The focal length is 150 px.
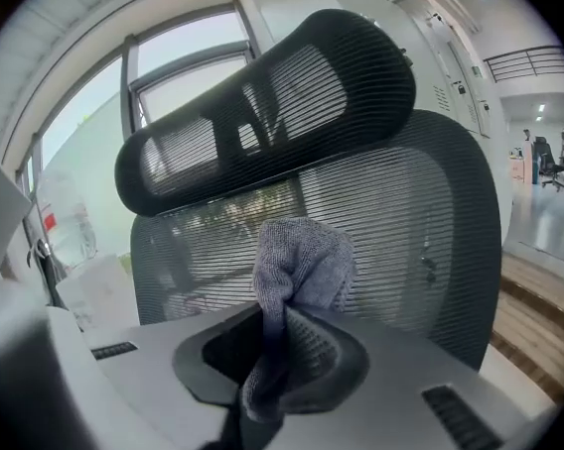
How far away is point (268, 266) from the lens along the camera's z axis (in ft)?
0.319

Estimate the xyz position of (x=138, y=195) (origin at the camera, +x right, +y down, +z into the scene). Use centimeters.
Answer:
(-23.4, -4.9, 18.7)

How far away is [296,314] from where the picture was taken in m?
0.085

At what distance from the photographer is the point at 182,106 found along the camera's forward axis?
0.500 ft

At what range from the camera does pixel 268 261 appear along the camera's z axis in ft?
0.322

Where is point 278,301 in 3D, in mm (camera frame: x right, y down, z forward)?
(-2, 51, 93)

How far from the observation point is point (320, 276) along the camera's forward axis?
10.2cm

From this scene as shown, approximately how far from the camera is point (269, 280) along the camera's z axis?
0.311ft

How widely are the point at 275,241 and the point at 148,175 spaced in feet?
0.748

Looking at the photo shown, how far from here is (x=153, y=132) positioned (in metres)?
0.162

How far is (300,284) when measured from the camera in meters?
0.101

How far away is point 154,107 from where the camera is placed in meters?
0.720

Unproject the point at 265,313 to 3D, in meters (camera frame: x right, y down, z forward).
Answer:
(-0.011, 0.060, 0.092)
